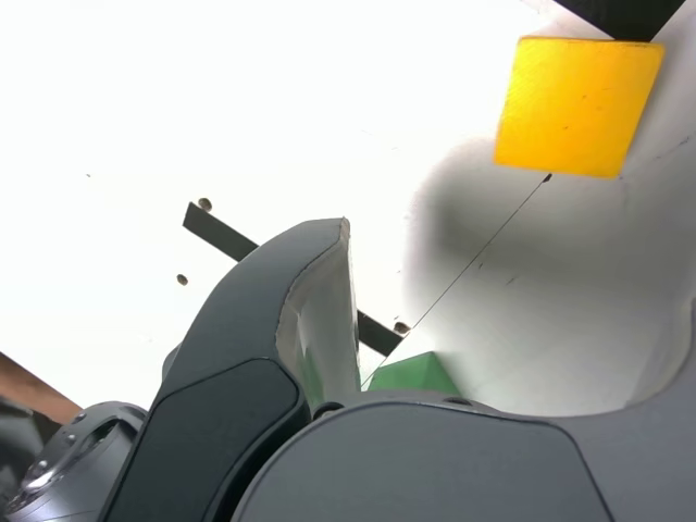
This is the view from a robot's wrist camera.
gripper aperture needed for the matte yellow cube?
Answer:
1.6 inches or so.
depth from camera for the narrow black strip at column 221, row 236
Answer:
Its depth is about 10.1 inches.
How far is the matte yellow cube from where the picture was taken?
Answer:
About 5.2 inches from the camera.
